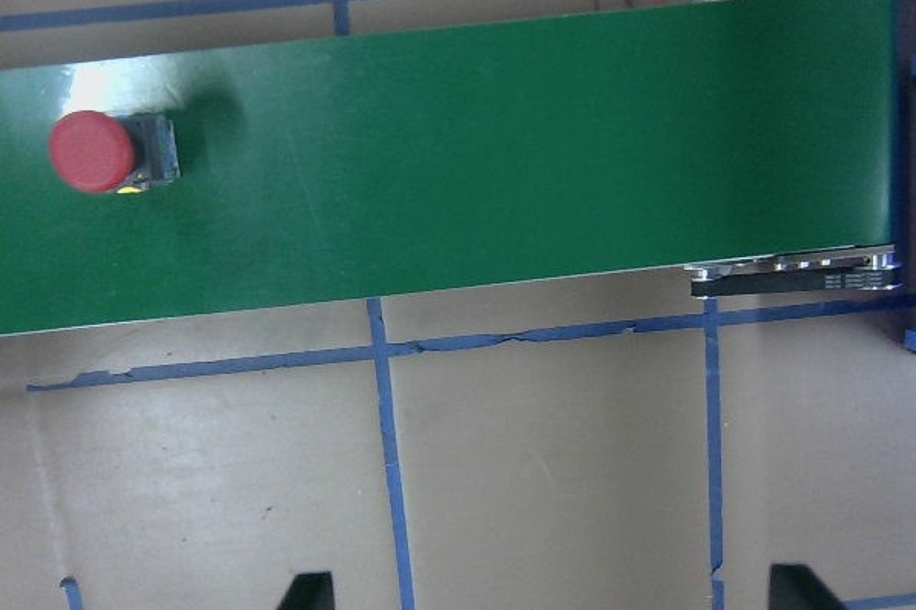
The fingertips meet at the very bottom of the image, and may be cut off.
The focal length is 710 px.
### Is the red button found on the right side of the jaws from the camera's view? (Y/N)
N

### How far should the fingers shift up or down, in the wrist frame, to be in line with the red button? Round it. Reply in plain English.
Target offset 5 inches up.

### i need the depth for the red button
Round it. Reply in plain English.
About 14 inches from the camera.

